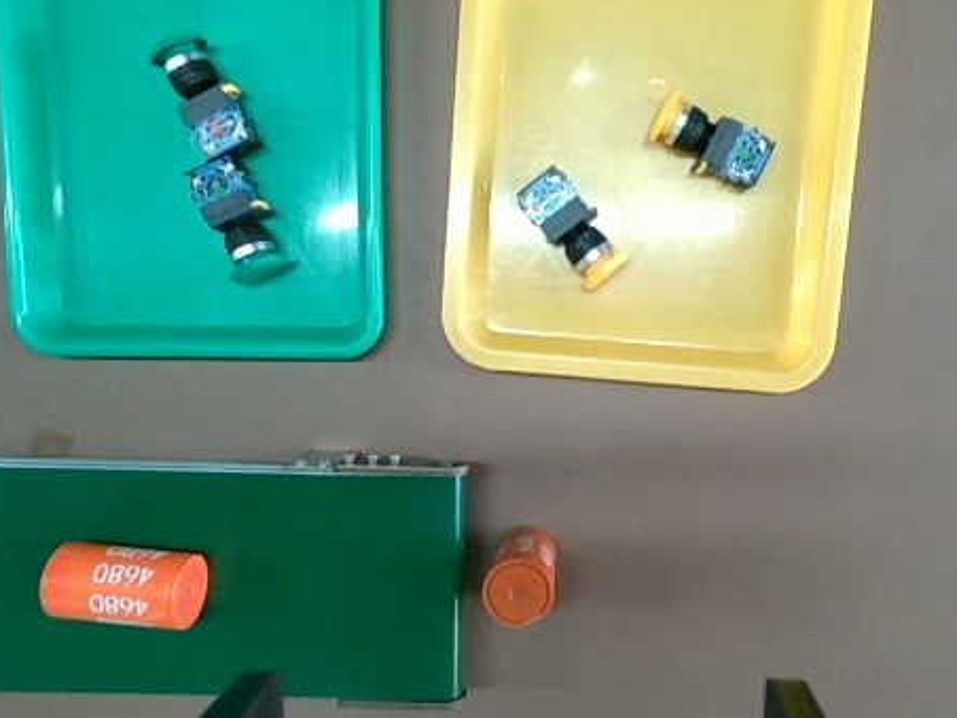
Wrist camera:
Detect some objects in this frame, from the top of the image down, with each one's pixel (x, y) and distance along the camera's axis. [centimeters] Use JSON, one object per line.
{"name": "orange cylinder", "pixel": [83, 581], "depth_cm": 49.6}
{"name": "orange cylinder", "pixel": [519, 583], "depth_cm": 51.7}

